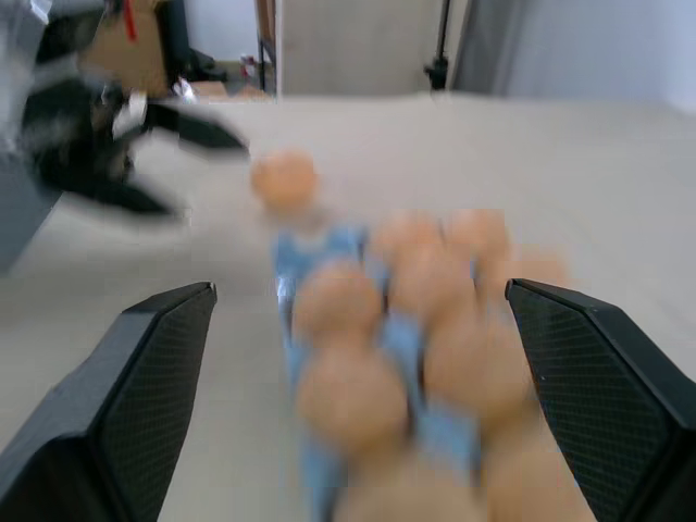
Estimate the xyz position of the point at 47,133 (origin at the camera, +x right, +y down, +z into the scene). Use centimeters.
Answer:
(-15.3, -6.6, 22.1)

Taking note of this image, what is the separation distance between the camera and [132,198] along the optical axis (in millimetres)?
231

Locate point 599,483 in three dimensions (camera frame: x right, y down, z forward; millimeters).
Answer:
(42, 37, 69)

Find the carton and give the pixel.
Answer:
(289, 262)

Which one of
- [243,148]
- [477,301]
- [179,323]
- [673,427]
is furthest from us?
[243,148]

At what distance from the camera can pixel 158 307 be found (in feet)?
0.255

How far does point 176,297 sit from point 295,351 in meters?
0.103

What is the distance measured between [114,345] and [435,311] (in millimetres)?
142

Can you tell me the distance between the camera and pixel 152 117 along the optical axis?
10.54 inches

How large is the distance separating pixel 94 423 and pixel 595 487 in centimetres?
7.7

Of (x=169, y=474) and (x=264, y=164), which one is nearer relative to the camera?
(x=169, y=474)

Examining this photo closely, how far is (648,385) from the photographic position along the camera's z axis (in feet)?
0.196

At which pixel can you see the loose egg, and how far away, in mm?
(285,179), 317 mm

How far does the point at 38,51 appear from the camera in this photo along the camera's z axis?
0.199 metres

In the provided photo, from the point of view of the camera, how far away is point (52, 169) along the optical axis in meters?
0.224

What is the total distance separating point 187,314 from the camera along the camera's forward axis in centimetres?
8.6

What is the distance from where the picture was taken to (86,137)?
9.16 inches

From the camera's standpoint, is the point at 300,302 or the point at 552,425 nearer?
the point at 552,425
